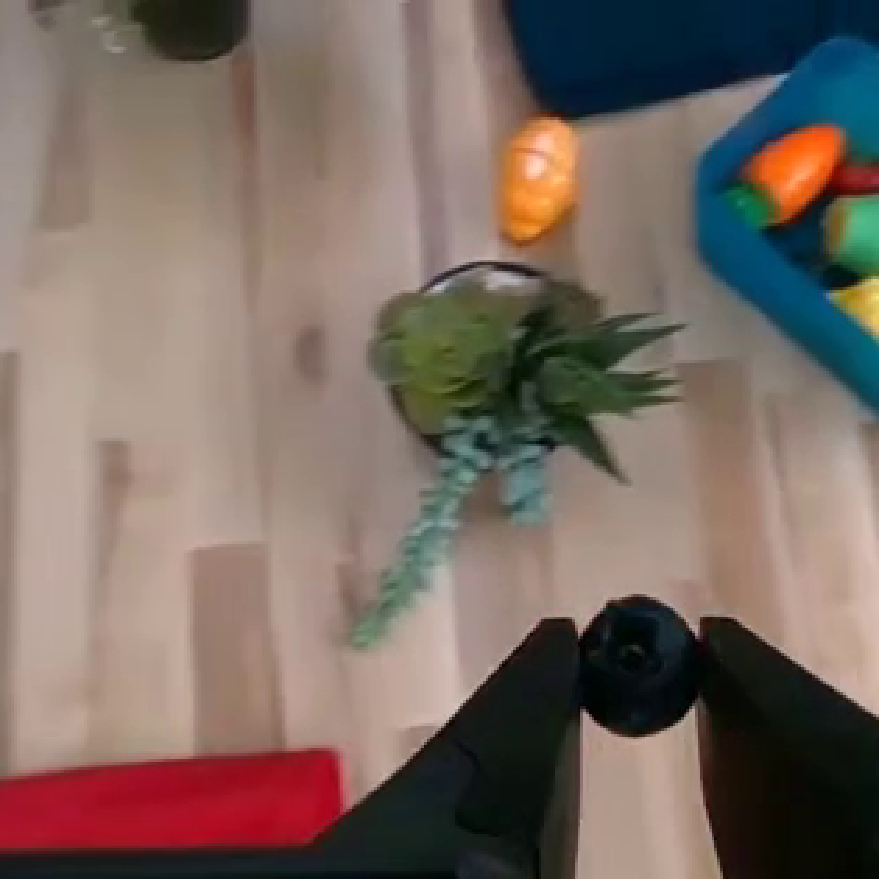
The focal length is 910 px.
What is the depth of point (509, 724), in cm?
7.7
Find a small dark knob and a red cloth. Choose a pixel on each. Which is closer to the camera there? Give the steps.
Small dark knob: at (640, 645), depth ≈ 9.9 cm
Red cloth: at (219, 799), depth ≈ 42.0 cm
Compare the depths: 9.9 < 42.0
Closer to the camera: small dark knob
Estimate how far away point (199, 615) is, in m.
0.453
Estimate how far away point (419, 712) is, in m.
0.445
